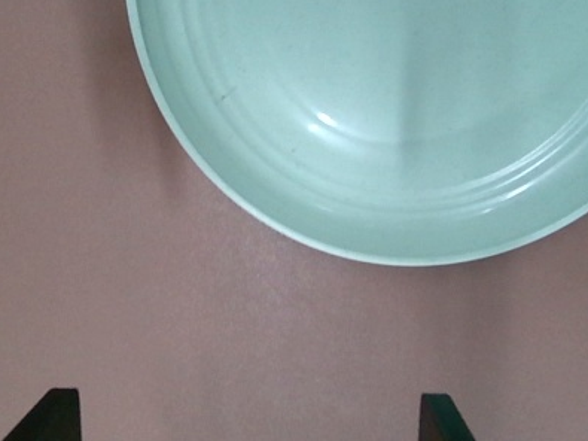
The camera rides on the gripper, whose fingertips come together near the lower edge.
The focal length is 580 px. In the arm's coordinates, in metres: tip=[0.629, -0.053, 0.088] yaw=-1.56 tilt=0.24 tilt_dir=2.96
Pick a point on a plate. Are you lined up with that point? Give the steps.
Plate: at (255, 195)
Spot straight below the gripper: (273, 281)
Gap right in the picture ≈ -0.005 m
Gap up in the picture ≈ 0.046 m
Picture right, in the arm's axes = (cos(yaw), sin(yaw)) = (cos(-1.56), sin(-1.56)) = (0.011, -1.000)
Picture up, in the arm's axes = (-sin(yaw), cos(yaw)) = (1.000, 0.011)
Move = gap right * picture right + gap up * picture up = -0.005 * (0.011, -1.000) + 0.046 * (1.000, 0.011) = (0.046, 0.006) m
New position = tip + move = (0.629, -0.053) + (0.046, 0.006) = (0.675, -0.047) m
Distance to move = sqrt(0.046^2 + 0.006^2) = 0.046 m
Lined up (within 0.02 m)? 0.046 >= 0.02, so no
